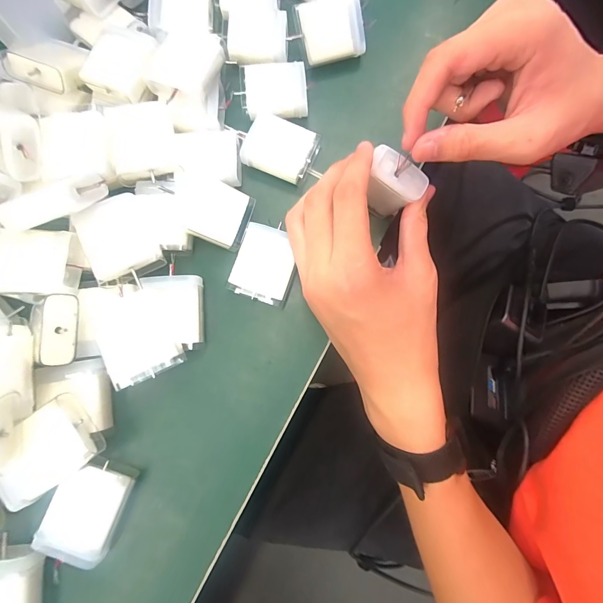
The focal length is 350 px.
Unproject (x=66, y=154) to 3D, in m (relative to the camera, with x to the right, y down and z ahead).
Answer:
(-0.158, -0.100, 0.244)

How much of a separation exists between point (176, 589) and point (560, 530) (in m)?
0.261

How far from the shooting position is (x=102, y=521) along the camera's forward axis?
0.742 ft

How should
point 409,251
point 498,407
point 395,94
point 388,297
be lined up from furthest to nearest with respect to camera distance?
point 498,407 → point 395,94 → point 409,251 → point 388,297

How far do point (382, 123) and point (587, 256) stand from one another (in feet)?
1.048

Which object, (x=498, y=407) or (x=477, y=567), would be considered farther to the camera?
(x=498, y=407)

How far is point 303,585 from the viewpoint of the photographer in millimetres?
1052

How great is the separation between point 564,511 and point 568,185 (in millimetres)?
240

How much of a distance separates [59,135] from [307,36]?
7.71 inches

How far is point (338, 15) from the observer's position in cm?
26.7

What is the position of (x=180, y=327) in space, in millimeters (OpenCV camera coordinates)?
(-79, 17, 241)

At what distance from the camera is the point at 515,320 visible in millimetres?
332

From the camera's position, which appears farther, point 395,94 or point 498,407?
point 498,407

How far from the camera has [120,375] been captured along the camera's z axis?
0.225 meters

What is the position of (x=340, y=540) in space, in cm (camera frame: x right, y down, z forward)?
(4.5, 26.3, 40.2)

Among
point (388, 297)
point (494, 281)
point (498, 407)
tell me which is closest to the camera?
point (388, 297)

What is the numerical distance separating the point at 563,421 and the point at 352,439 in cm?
20.7

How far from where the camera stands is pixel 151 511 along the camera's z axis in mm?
244

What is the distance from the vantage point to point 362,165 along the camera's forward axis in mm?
198

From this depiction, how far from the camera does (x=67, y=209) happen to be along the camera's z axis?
8.52 inches

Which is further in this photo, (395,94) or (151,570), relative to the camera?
(395,94)

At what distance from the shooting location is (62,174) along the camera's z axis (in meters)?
0.244

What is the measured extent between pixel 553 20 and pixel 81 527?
0.375 metres
